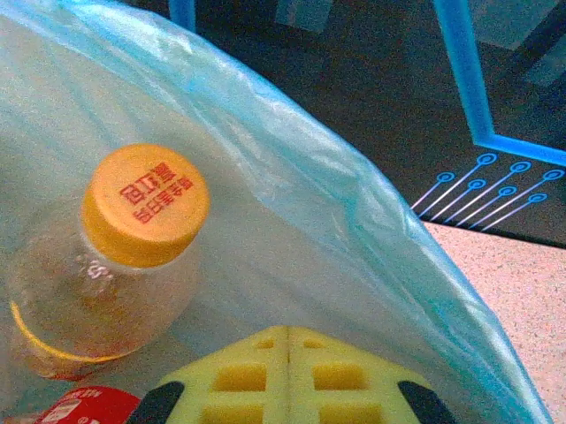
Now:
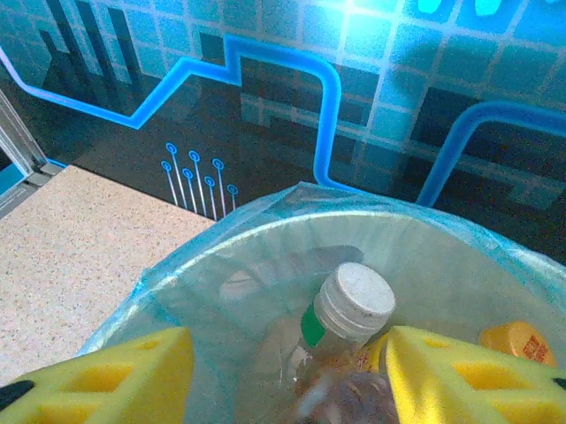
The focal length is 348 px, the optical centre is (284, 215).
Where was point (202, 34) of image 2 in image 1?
out of view
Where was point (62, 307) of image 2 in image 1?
out of view
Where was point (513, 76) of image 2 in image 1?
out of view
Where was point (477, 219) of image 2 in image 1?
[253, 61]
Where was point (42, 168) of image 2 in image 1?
out of view
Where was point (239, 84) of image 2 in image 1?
out of view
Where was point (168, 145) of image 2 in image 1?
out of view
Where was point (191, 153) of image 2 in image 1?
out of view
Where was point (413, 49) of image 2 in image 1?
out of view
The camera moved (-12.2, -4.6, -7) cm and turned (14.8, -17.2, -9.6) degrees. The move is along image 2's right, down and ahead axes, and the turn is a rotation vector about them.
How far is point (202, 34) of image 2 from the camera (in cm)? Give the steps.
Match in image 1: out of view, so can't triangulate
Depth by eye ≈ 32.7 cm
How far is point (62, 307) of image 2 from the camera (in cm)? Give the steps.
Match in image 1: out of view, so can't triangulate
Depth by eye ≈ 45.1 cm
